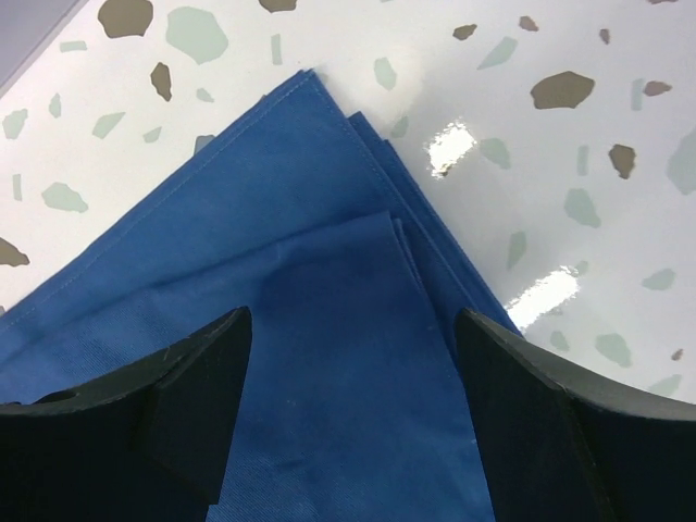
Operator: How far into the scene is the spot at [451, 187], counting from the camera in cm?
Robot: 15.9 cm.
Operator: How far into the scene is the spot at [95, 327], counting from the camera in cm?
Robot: 16.6 cm.
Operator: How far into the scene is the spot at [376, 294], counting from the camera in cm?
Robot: 15.7 cm.
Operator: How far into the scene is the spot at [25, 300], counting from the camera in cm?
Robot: 18.0 cm.
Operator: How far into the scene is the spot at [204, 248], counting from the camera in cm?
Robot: 16.7 cm.
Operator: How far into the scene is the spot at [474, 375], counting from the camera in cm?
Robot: 12.8 cm.
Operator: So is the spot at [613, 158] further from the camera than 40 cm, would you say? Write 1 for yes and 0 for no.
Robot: 0
